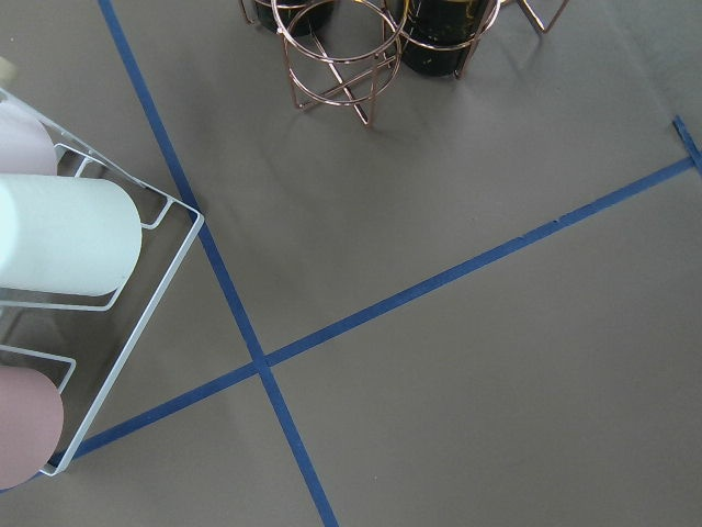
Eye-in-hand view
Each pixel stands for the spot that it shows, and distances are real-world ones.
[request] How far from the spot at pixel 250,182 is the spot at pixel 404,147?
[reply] Approx. 13.3 cm
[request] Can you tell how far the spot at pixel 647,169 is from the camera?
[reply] Approx. 43.1 cm
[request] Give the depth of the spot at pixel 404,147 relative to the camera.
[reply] Approx. 43.3 cm
